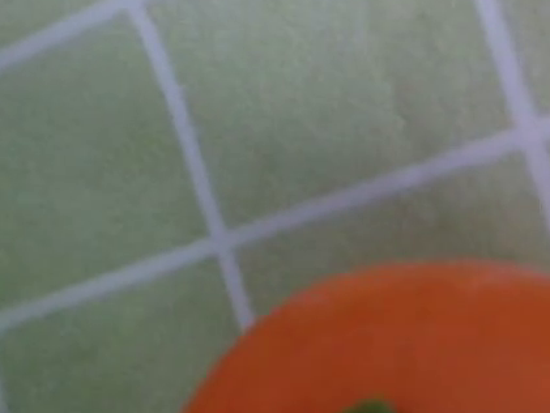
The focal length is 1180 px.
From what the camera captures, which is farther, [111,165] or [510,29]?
[111,165]

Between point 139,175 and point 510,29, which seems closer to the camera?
point 510,29

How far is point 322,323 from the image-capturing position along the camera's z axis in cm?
12.5

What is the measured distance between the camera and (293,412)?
0.121 metres

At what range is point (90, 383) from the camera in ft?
0.631

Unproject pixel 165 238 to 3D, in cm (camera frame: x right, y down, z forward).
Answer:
(-1.7, 0.5, 18.7)

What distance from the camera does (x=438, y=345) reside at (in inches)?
4.51

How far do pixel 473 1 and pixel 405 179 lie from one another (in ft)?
0.085

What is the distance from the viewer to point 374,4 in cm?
17.3

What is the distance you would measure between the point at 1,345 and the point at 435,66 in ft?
0.283

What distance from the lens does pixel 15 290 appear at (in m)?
0.197

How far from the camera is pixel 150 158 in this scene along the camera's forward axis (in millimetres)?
187

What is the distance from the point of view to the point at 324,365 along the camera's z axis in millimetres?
121

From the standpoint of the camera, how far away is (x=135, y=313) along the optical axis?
7.45 inches

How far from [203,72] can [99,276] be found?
1.46 inches

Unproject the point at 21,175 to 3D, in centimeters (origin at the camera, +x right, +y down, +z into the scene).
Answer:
(-4.2, -0.5, 19.6)

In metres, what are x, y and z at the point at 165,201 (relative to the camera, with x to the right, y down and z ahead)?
(-0.017, -0.001, 0.187)

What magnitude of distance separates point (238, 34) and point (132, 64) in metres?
0.019

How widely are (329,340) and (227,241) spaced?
6.2 cm
